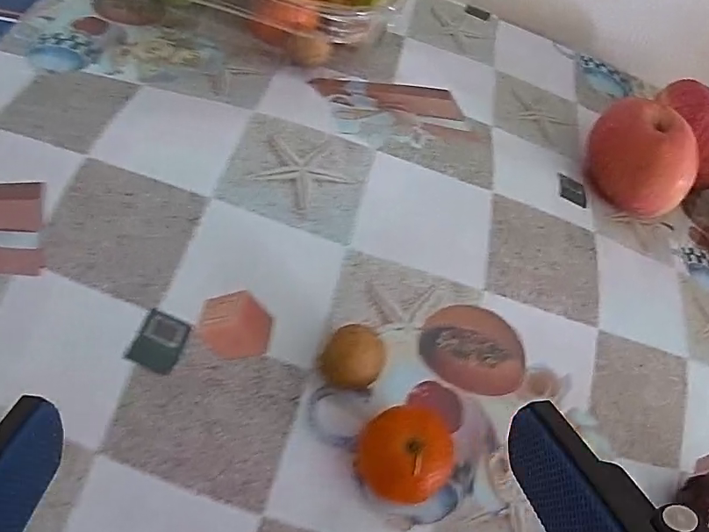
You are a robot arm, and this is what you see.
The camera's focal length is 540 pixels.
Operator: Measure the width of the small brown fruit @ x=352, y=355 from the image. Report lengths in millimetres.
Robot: 24
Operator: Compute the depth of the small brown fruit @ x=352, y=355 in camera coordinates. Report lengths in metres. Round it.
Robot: 0.20
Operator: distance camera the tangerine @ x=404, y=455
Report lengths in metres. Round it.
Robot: 0.18
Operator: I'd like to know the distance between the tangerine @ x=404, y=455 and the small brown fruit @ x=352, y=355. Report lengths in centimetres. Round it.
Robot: 4
